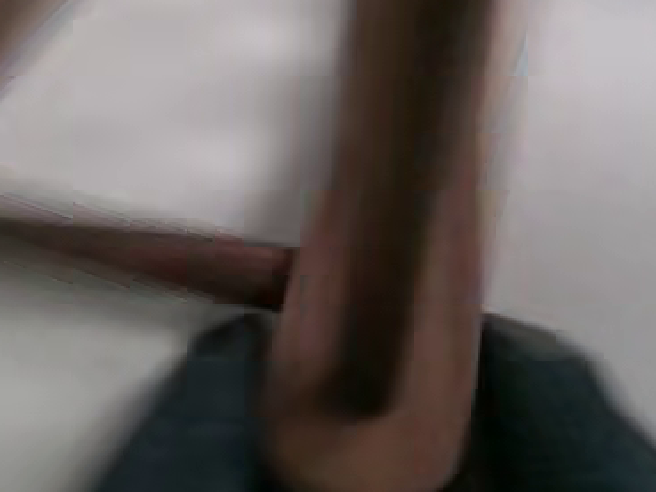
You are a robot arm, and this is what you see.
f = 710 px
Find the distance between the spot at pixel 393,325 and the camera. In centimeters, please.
~7.0cm
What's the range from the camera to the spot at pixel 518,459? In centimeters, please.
~7.0cm
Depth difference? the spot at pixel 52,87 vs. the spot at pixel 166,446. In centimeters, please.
~6.7cm
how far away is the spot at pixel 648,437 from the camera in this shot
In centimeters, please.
~6.9cm
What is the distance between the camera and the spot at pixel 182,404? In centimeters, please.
~7.2cm
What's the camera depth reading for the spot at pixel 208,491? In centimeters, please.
~6.2cm
